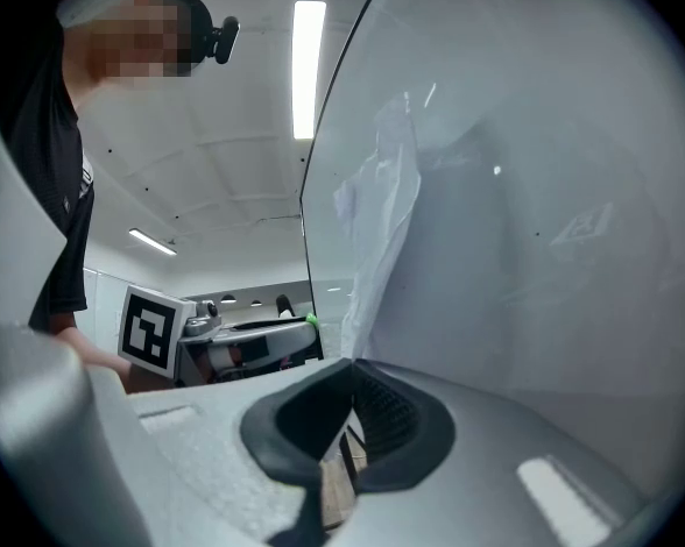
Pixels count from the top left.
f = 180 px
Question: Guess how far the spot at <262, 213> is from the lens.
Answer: 3.871m

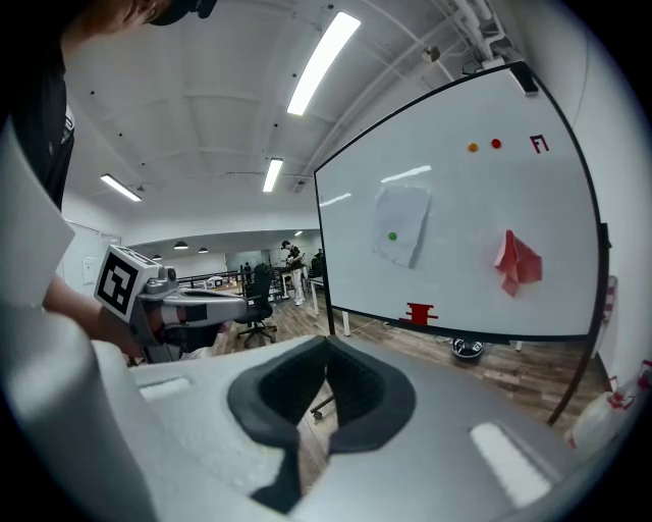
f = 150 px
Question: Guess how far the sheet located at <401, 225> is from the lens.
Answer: 0.555m

